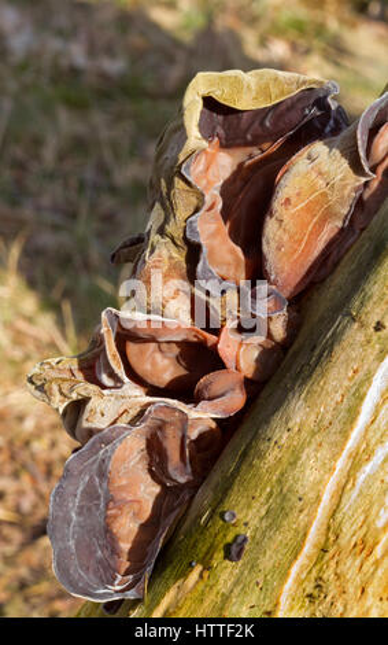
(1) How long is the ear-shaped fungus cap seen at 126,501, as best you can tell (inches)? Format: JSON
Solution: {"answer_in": 1.8}
